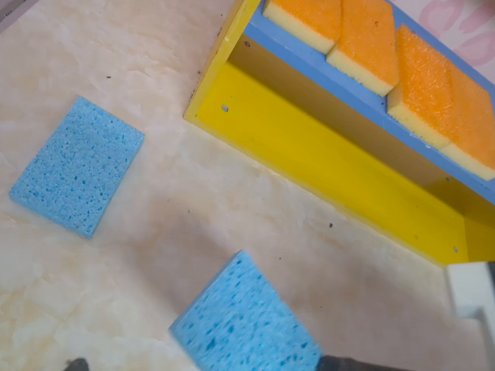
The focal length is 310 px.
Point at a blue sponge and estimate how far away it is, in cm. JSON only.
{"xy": [65, 187], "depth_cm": 28.1}
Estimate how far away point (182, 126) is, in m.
0.37
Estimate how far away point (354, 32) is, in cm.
28.1
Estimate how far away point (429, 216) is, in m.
0.49
